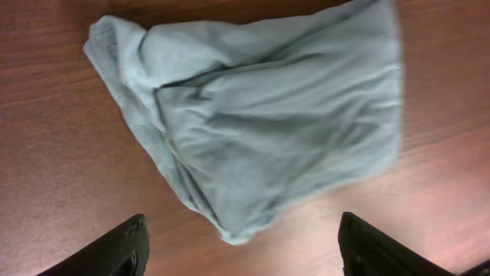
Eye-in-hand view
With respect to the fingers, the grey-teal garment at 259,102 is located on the right.
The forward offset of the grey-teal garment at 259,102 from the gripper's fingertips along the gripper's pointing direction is 0.107 meters.
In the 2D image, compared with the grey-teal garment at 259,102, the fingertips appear lower.
